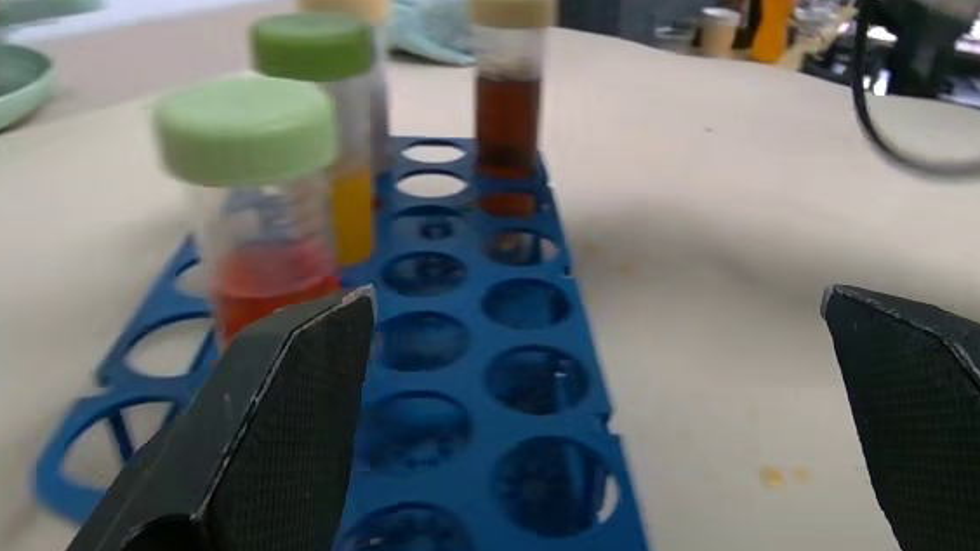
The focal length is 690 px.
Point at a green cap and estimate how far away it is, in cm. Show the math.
Location: (242, 131)
Endpoints: (159, 139), (333, 124)
Apparent span = √((333 - 159)² + (139 - 124)²) = 175 px
Actual span ≈ 3.2 cm
Distance = focal length × actual span / apparent span = 690 × 3.2 / 175 = 12.6 cm
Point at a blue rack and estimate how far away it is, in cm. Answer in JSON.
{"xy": [492, 539], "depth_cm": 13.3}
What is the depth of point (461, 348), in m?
0.190
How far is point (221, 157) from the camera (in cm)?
12.4
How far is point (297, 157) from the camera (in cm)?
13.1
